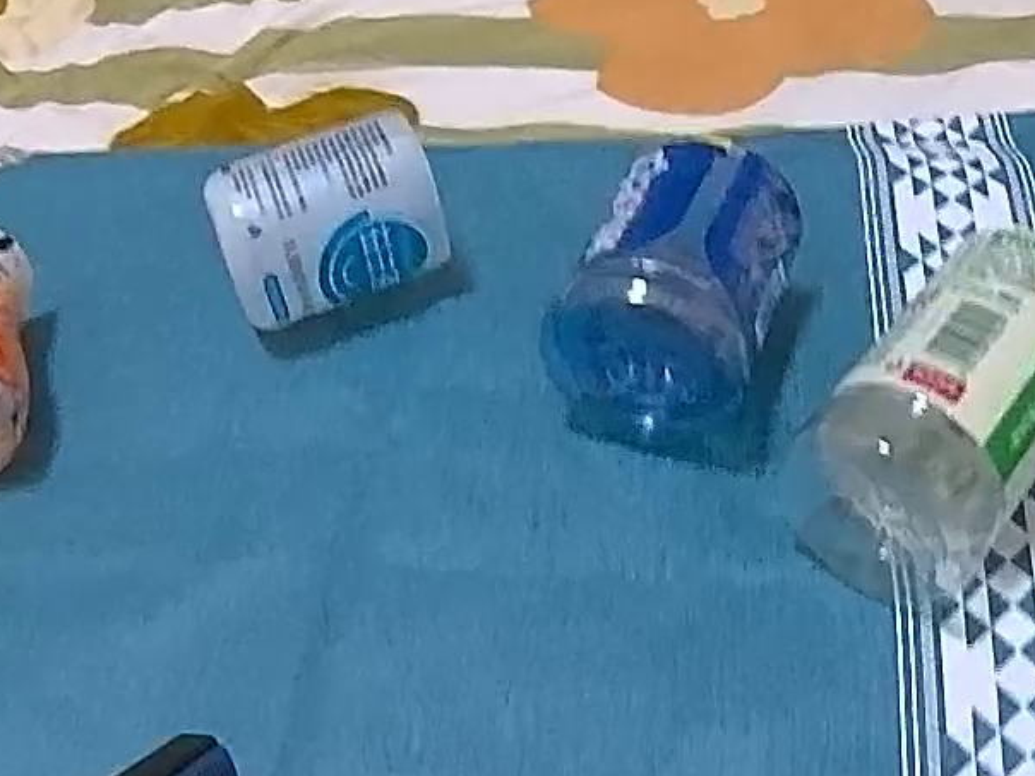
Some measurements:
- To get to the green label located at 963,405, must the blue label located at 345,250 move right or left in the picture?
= right
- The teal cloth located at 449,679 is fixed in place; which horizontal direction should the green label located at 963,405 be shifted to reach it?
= left
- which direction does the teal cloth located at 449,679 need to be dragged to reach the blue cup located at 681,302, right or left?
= right
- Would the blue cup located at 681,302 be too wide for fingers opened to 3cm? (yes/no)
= Yes
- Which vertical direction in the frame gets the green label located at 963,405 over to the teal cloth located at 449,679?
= down
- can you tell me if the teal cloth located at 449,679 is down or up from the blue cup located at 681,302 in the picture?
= down
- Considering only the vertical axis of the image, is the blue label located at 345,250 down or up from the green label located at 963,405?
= up
